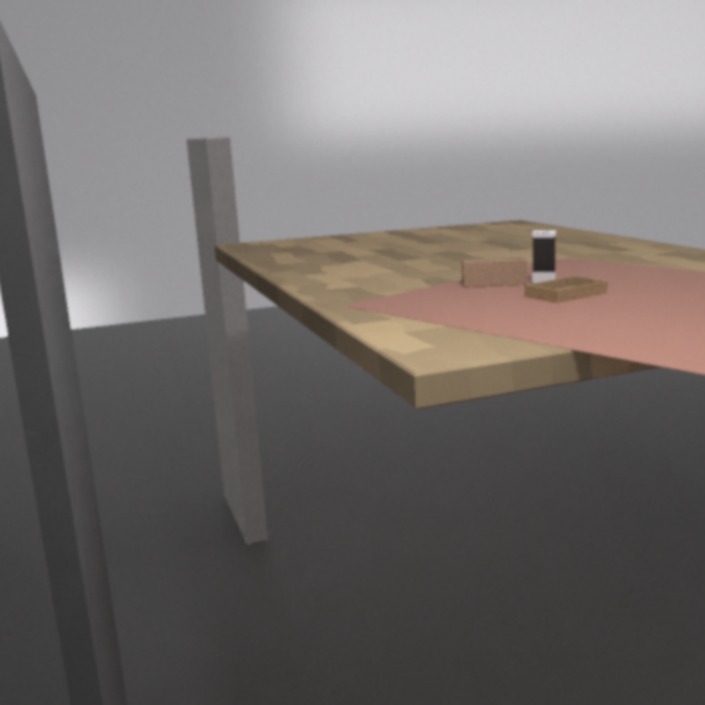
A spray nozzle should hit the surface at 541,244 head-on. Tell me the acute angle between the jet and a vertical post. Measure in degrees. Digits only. 90
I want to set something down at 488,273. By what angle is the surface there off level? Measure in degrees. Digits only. 90
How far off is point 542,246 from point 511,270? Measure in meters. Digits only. 0.047
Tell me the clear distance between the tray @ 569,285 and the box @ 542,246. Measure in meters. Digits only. 0.019
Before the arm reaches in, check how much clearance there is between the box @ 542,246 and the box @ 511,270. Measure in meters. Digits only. 0.006
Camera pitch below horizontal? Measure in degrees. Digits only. 15
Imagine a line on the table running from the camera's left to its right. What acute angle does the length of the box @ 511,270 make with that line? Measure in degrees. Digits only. 2
